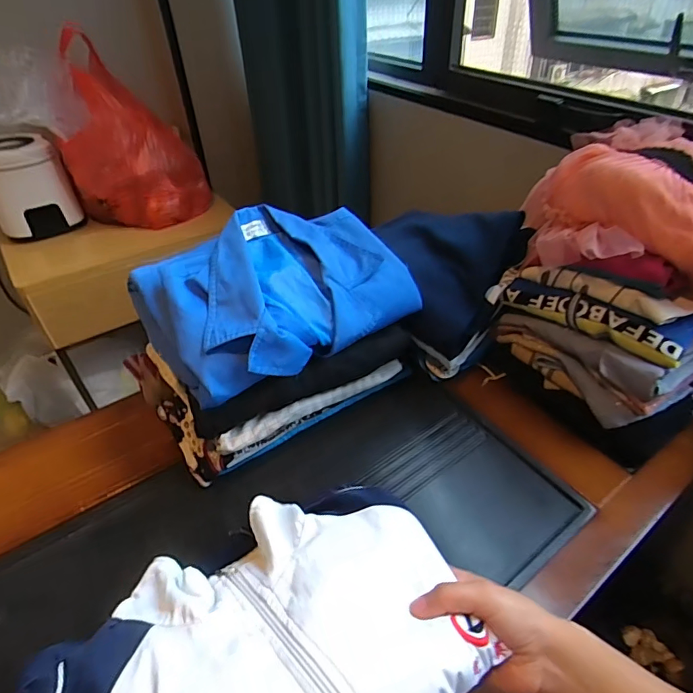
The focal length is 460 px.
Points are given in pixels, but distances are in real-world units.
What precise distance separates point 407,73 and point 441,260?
64.2cm

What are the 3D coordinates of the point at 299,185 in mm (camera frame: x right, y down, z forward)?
(-135, -474, 1355)

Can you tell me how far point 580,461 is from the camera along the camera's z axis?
0.596 m

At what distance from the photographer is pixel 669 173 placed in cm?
49.1

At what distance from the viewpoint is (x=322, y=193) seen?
125.3 centimetres

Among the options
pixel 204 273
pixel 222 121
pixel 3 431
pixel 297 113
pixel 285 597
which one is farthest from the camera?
pixel 3 431

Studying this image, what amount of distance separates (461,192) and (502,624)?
0.965 meters

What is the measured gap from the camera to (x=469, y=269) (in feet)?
2.057

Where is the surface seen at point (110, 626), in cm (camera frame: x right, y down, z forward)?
(-18.7, 22.3, 38.9)

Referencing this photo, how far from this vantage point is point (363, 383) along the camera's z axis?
65.6 centimetres

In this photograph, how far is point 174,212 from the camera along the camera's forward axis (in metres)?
1.282

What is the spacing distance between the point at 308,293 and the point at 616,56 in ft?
2.893

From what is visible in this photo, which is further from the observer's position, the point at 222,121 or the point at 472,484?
the point at 222,121

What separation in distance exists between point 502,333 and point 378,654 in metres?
0.489

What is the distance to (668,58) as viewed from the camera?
0.793 metres

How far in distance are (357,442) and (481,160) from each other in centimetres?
70.8

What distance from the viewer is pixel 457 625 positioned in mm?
337

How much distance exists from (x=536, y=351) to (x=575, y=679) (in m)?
0.409

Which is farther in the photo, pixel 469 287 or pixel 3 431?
pixel 3 431

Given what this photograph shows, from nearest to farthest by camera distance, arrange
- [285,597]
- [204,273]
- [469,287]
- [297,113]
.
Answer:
[285,597]
[204,273]
[469,287]
[297,113]

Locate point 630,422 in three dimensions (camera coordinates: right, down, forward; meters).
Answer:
(0.362, 0.096, 0.567)

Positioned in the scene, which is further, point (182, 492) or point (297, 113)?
point (297, 113)

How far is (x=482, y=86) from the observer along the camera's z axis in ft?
2.948
